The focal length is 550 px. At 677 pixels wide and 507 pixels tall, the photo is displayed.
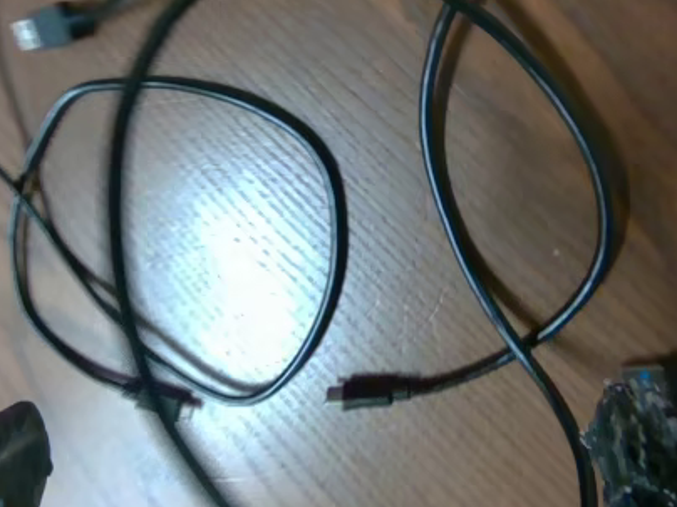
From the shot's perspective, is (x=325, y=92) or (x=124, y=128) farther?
(x=124, y=128)

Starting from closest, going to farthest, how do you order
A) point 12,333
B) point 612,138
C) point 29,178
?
1. point 612,138
2. point 29,178
3. point 12,333

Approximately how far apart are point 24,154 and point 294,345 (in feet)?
0.495

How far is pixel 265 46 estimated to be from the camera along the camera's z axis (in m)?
0.193

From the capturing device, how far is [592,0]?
0.161 meters

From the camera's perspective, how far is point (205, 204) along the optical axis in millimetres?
215

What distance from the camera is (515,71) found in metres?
0.171

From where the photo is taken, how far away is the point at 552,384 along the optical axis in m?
0.188

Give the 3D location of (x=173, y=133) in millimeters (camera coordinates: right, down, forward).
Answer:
(-66, -48, 212)

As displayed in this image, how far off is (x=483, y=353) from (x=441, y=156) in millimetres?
71

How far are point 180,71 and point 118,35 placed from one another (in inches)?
1.25

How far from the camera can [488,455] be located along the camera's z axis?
7.98 inches

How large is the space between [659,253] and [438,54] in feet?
0.300

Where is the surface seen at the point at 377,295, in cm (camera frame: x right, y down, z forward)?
(1.4, 1.5, 20.1)

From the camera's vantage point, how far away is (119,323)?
24.2cm

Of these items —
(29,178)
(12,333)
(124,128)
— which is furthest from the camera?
(12,333)

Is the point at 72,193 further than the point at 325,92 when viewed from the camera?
Yes

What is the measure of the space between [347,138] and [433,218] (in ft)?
0.134

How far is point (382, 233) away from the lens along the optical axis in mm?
196

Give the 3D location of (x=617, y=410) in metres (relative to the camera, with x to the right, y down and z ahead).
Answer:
(0.045, 0.026, 0.092)

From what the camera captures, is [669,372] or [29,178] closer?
[669,372]

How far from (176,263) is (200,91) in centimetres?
7.1

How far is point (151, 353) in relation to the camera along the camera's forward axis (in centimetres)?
23.9
